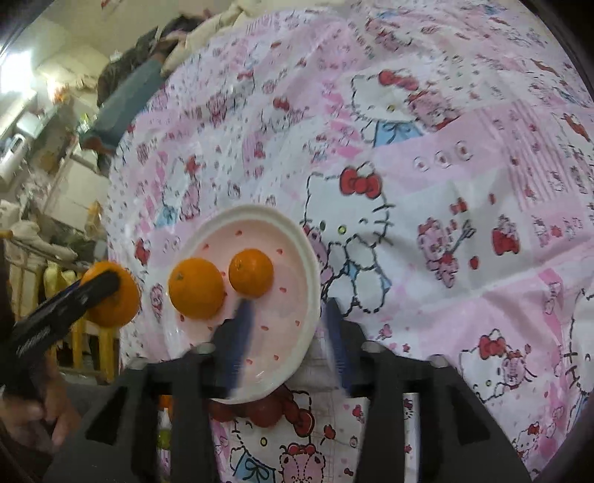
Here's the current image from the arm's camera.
The distance from the plate at <297, 238> to the spot at pixel <318, 233> is 0.019 m.
Looking at the spot at pixel <318, 109> and the plate at <297, 238>, what sits nearer the lens is the plate at <297, 238>.
From the camera's viewpoint, the farther of the spot at pixel <375, 259> and the spot at pixel <206, 97> is the spot at pixel <206, 97>.
